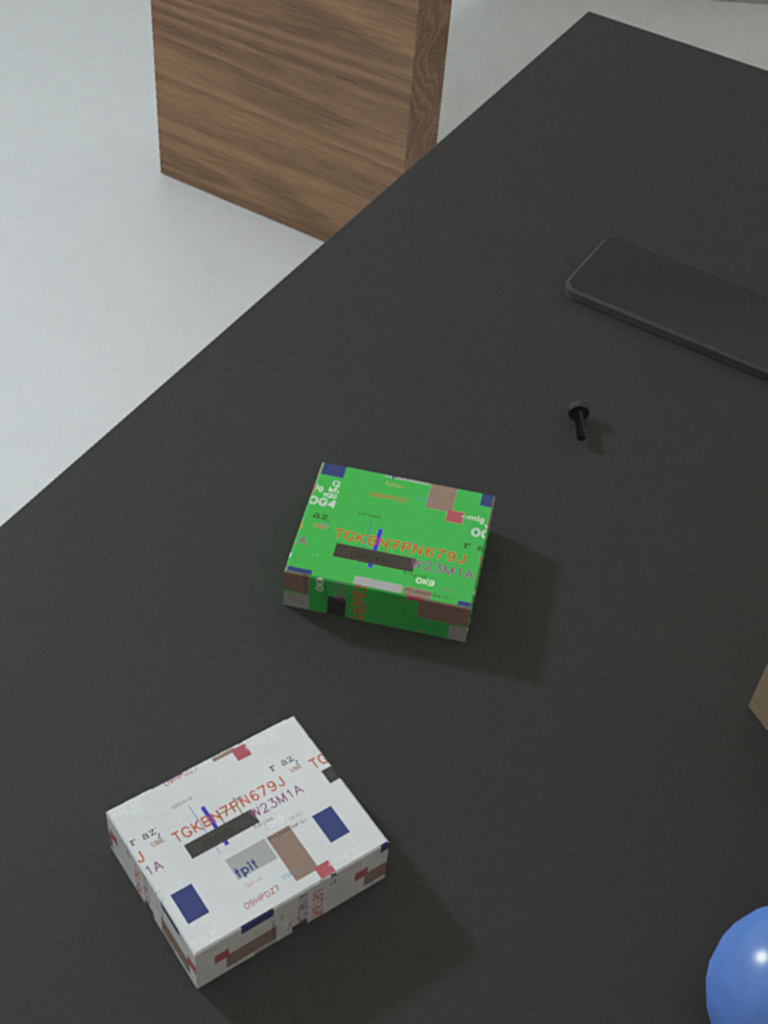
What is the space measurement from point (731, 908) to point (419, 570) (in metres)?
0.203

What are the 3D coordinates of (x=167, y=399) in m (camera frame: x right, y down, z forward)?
(-0.119, -0.062, 0.752)

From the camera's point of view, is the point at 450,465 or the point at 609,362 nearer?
the point at 450,465

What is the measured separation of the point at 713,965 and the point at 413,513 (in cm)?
25.8

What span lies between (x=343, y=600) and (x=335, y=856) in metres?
0.145

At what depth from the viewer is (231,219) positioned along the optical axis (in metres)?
2.265

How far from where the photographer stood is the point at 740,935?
49.8 centimetres

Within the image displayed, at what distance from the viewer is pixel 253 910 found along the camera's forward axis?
51.7cm

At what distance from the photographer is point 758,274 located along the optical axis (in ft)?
2.855

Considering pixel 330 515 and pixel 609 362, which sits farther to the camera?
pixel 609 362

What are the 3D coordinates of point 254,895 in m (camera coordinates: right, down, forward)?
(-0.049, 0.146, 0.521)

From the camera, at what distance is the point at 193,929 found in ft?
1.672

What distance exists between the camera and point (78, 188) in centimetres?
229.6

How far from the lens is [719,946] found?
1.665ft

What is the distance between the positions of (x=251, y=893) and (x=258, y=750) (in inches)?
2.54

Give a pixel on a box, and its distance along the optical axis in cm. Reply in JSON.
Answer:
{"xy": [246, 848], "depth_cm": 53.4}

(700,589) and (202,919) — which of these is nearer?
(202,919)

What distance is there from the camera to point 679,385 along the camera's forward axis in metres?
0.790
